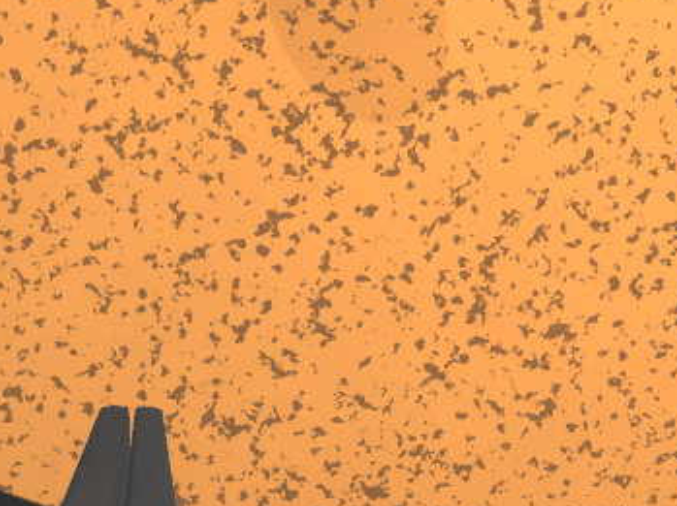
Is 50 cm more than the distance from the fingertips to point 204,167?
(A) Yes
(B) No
(A)
